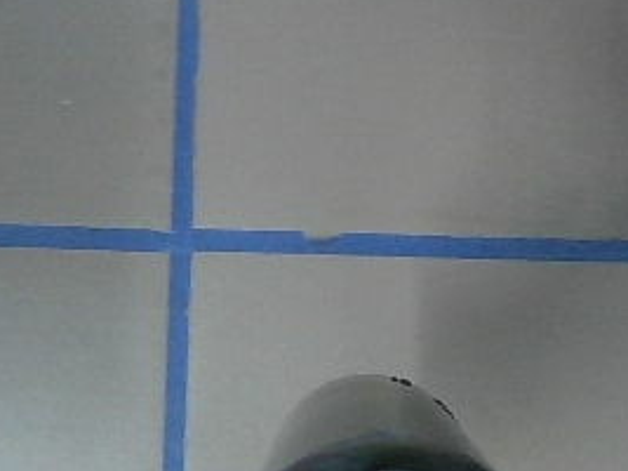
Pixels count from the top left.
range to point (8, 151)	0.487 meters.
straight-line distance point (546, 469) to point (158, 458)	0.175 meters.
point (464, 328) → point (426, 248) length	0.040 meters.
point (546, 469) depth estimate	0.481 meters.
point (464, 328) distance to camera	0.483 meters.
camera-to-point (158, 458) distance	0.484 meters.
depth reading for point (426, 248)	0.484 meters.
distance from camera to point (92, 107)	0.487 meters.
